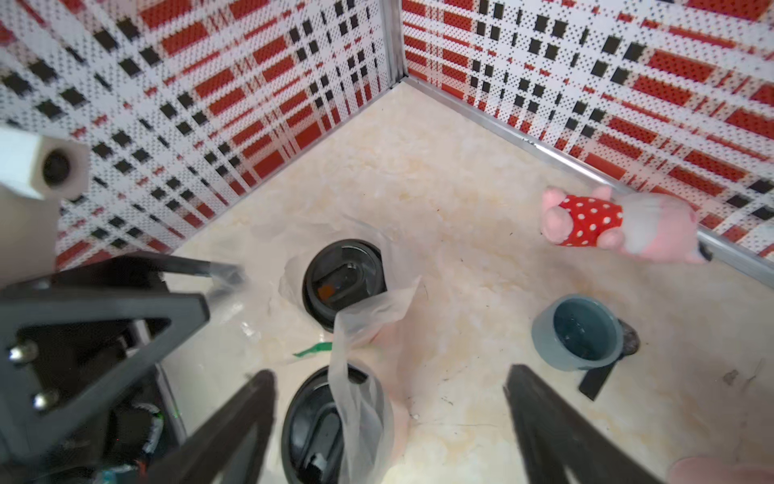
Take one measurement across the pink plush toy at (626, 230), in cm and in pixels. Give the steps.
True size ≈ 8.5 cm
Opposite edges: (623, 252), (631, 194)
Size in pixels = √((631 - 623)² + (252 - 194)²) = 59 px
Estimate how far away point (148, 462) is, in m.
0.351
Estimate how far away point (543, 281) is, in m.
0.412
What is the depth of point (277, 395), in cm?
38.1
